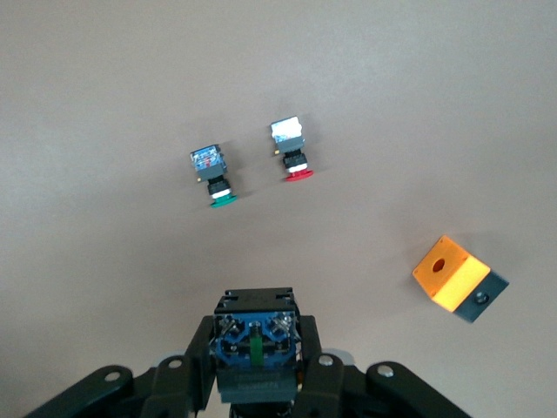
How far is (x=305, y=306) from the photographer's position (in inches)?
20.04

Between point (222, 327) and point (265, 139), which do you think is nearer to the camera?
point (222, 327)

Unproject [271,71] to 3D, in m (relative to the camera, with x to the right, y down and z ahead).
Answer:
(-0.011, -0.173, 0.419)

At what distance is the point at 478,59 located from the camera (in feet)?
1.34

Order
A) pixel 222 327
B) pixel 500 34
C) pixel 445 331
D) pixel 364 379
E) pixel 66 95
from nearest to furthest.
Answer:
pixel 364 379, pixel 222 327, pixel 500 34, pixel 66 95, pixel 445 331

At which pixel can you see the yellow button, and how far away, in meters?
[458,277], 0.407 meters

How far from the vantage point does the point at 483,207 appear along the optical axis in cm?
45.8

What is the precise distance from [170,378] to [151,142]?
0.39 metres

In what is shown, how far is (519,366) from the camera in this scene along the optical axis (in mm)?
527

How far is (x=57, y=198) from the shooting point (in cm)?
47.4

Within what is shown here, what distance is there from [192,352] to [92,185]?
421mm

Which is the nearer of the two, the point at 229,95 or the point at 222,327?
the point at 222,327

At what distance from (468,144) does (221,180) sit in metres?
0.33

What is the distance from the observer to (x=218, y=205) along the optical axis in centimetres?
43.9

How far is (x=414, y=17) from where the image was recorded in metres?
0.40

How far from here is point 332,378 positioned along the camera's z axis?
10.6 centimetres

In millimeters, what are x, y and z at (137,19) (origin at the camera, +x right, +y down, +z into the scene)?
(-174, -233, 407)

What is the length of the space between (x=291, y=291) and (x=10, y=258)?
0.54m
